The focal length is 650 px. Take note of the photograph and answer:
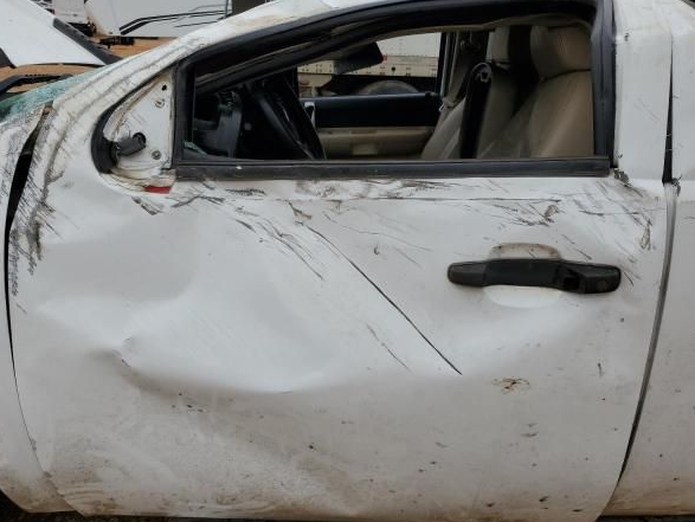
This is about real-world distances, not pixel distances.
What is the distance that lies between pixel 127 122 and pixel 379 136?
2.18m

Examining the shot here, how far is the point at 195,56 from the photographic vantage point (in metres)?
1.58

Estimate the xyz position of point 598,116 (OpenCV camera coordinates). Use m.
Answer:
(0.59, -0.34, 1.54)

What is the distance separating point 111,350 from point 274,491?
537 millimetres

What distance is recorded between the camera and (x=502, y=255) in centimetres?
151

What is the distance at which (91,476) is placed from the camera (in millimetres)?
1663

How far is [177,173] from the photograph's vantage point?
154cm

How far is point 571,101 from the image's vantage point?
1.98 meters

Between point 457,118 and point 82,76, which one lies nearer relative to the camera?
point 82,76

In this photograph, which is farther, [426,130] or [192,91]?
[426,130]

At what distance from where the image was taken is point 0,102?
78.6 inches

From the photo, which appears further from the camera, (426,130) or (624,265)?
(426,130)

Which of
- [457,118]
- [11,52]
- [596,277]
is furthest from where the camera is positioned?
[457,118]

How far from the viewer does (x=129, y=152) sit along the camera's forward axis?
1547mm

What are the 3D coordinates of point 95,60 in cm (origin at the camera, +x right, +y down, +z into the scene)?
(-99, -78, 256)

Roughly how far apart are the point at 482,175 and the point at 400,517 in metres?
0.91

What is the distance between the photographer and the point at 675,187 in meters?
1.50

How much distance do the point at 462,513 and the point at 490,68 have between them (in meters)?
1.84

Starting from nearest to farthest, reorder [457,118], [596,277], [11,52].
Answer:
1. [596,277]
2. [11,52]
3. [457,118]

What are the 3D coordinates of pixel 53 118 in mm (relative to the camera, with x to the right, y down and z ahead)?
(-703, -340, 1568)

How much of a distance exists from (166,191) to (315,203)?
349 mm

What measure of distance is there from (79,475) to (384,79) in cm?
839

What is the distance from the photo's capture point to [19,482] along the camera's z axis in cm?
169
